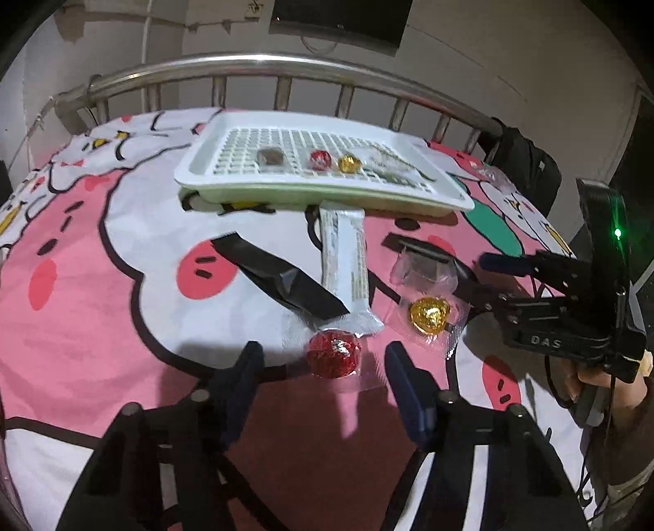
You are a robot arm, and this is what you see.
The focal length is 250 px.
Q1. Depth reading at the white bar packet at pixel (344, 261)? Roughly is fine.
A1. 7in

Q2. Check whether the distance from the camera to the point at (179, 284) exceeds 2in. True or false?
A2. true

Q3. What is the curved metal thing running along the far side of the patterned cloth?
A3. It is a metal rail, like the end of a bed frame.

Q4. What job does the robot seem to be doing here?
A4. Sorting wrapped candies into a tray

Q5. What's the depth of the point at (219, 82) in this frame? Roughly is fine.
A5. 15in

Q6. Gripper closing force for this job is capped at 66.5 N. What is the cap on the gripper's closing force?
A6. 66.5 N

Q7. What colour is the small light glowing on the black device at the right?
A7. The small light is green.

